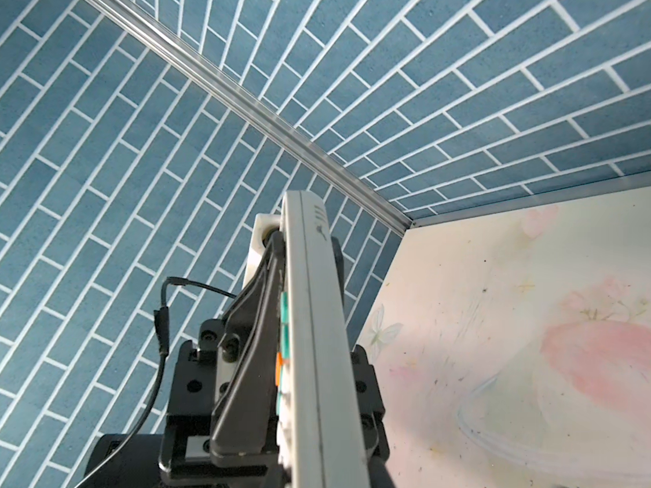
depth of the surface at <161, 179>: 69.9 centimeters
distance between the surface at <609, 175> and the surface at <636, 482>: 33.7 centimeters
the surface at <212, 250> z distance from camera: 72.5 centimeters
